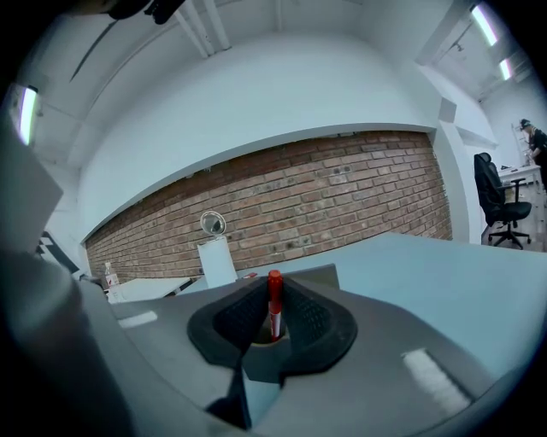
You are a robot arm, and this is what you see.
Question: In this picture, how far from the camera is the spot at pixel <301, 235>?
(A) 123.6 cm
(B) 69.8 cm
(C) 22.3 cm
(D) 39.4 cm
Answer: B

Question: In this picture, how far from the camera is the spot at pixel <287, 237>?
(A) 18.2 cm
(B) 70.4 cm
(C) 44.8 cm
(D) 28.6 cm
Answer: B

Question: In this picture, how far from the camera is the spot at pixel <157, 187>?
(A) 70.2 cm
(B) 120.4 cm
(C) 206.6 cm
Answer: A

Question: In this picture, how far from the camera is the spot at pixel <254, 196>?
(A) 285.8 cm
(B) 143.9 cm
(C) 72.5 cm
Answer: C

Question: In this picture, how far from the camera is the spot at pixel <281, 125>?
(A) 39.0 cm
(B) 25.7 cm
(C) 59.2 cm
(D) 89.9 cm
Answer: C

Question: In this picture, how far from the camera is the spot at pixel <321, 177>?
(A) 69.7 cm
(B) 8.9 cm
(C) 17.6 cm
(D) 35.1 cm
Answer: A

